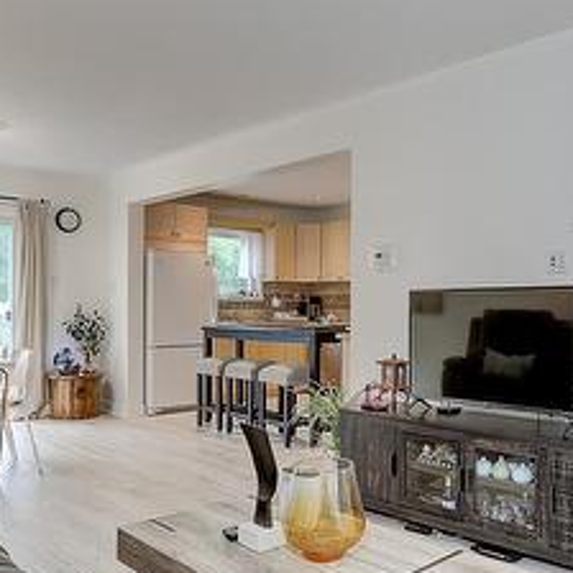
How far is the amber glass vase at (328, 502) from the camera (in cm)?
158.1
